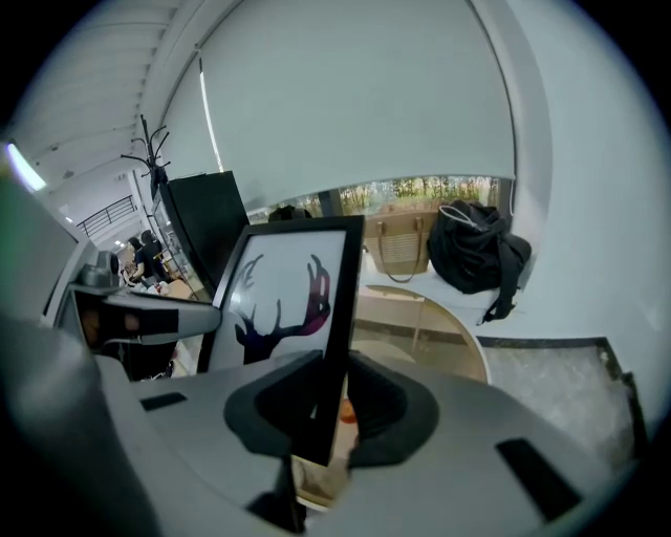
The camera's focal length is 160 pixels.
- depth reading for the black backpack near [477, 257]: 40.2 centimetres
- depth of the woven bag near [398, 246]: 61.3 centimetres
- camera-to-spot at pixel [380, 167] distance: 58.6 centimetres
- camera depth of the spot at pixel [228, 168]: 92.3 centimetres
- viewer distance to the spot at pixel [459, 327]: 34.0 centimetres
- measured distance the black backpack near [477, 257] to the spot at pixel [323, 220]: 52.0 centimetres
- line length the spot at pixel [431, 244] to the woven bag near [398, 246]: 14.4 centimetres
